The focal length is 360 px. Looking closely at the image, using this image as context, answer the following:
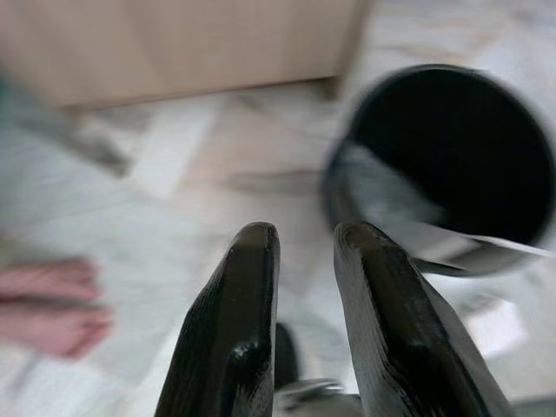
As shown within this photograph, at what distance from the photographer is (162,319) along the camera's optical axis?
25.34 inches

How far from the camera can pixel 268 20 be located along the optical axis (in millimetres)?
527

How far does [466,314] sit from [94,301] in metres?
0.696

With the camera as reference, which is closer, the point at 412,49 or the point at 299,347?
the point at 299,347

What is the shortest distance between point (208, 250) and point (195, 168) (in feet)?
0.598

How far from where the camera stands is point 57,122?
2.653 feet

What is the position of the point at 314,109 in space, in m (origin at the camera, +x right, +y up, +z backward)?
(0.081, 0.222, -0.815)

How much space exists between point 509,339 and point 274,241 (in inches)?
29.79

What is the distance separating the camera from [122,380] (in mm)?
616

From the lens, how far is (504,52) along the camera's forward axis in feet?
2.777

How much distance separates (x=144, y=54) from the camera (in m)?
0.556

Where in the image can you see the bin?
[452, 148]

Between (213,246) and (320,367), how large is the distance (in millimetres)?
298

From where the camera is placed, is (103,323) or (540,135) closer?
(540,135)

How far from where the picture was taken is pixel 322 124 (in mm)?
809

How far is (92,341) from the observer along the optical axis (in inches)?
24.54

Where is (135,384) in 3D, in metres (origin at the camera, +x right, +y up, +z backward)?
(-0.249, -0.310, -0.614)

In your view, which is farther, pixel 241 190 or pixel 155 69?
pixel 241 190
